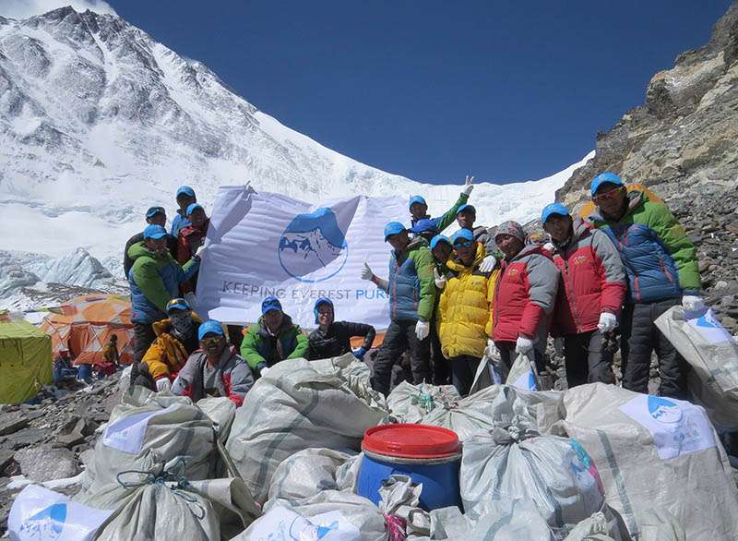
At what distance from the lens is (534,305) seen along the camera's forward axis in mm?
3658

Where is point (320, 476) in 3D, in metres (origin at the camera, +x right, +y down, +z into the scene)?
(-0.22, 0.95, 2.57)

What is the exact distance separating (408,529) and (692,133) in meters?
21.0

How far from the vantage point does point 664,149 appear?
19.7 m

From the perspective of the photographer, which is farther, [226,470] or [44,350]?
[44,350]

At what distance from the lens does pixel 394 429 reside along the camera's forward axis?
260cm

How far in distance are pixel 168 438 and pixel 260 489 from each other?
520 millimetres

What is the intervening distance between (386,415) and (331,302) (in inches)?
87.3

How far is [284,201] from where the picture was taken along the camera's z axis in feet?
20.0

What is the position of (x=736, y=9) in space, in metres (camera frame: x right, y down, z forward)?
(18.04, -12.79, 27.34)

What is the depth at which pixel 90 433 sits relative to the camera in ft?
16.7

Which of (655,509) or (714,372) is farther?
(714,372)

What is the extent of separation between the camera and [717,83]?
840 inches

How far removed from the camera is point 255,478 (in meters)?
2.76

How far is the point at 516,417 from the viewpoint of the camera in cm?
238

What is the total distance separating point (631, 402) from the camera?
2.47 metres

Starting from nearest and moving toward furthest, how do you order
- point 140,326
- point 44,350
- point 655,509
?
point 655,509 → point 140,326 → point 44,350

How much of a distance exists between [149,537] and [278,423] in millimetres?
816

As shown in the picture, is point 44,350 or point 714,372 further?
point 44,350

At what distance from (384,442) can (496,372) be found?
1846 millimetres

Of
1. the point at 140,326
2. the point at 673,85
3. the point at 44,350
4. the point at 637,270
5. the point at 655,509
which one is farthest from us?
the point at 673,85

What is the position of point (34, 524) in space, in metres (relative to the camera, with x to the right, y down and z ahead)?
(-1.33, 1.01, 2.22)

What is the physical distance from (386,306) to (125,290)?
163ft
